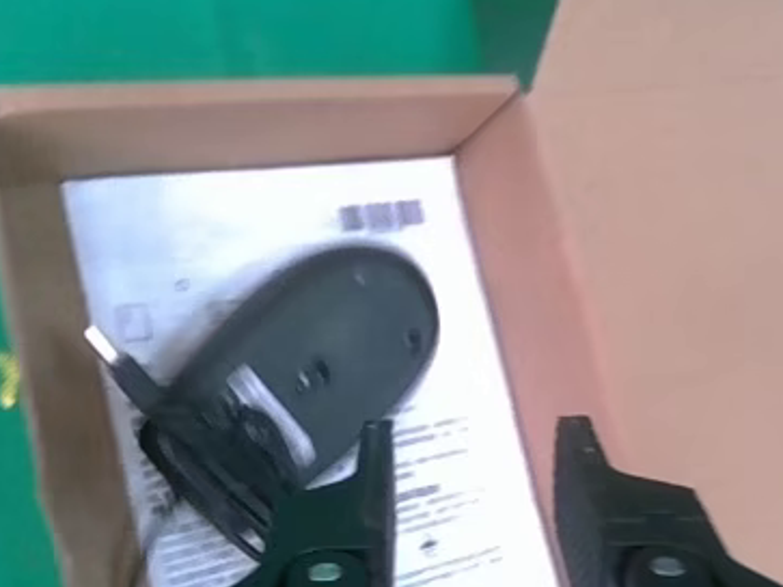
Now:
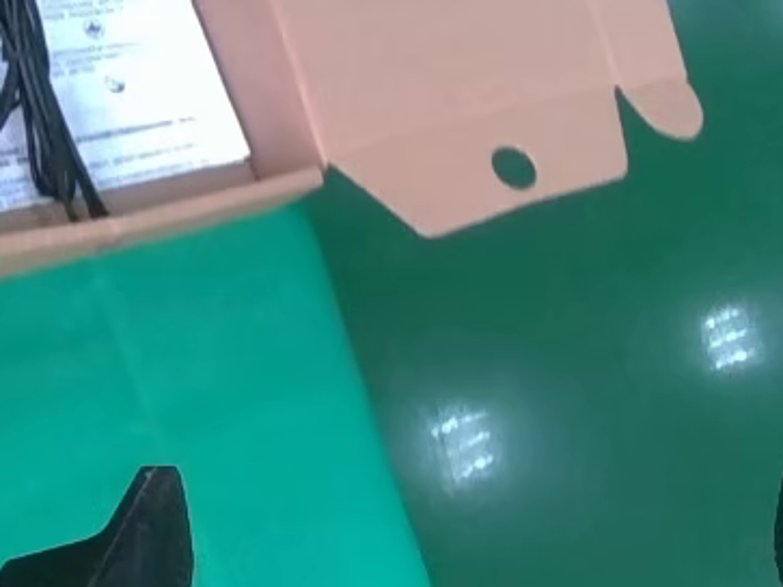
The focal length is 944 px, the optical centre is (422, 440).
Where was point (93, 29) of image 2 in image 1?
[428, 545]
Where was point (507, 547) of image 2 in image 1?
out of view
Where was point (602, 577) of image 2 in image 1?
out of view
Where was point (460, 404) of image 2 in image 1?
out of view
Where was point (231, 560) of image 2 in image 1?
out of view
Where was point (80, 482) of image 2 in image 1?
out of view
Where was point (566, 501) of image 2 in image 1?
out of view
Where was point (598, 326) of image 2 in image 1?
out of view
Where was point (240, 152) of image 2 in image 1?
out of view
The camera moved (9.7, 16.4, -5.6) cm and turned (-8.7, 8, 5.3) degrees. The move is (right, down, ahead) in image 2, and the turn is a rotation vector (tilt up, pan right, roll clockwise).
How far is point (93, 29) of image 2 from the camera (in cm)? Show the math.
Match in image 1: (428, 545)
Lens distortion: small
Without the rotation = (428, 545) rotated by (8.7, -8, -5.3) degrees = (299, 407)
Shift in y = 407 − 29 = 378 px
Pixels from centre = 407 − 440 = -33 px
Depth = (focal length × move down − pixels from centre × move ahead) / shift = (944 × 16.4 − (-33) × (-5.6)) / 378 = (15481.6 − 184.8) / 378 = 15296.8 / 378 = 40.5 cm
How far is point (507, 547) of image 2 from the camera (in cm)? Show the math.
Match in image 1: out of view, so can't triangulate
Depth ≈ 50.5 cm
